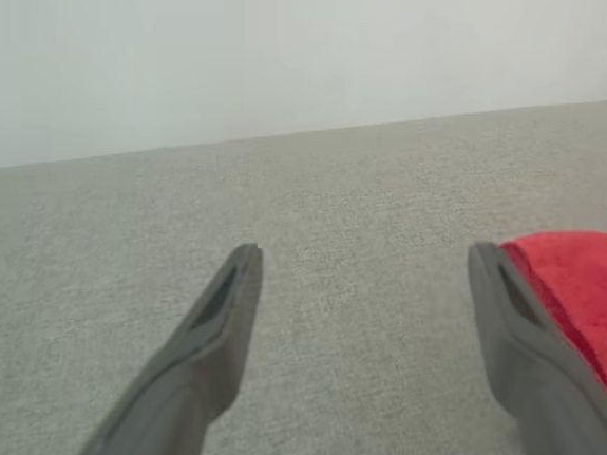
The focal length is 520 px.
Prompt: Measure how far the surface at (201,56) and the surface at (302,404) are from each other. Measure in cm. A rough figure will do. Digits only.
Response: 45

Prompt: The surface at (302,404) — depth? Measure in cm. A rough figure will do. Digits only.
Response: 20

Prompt: If I drew a straight line from the surface at (579,60) to the surface at (90,187), how long would it be? Measure in cm. A rough figure will do. Digits only.
Response: 61

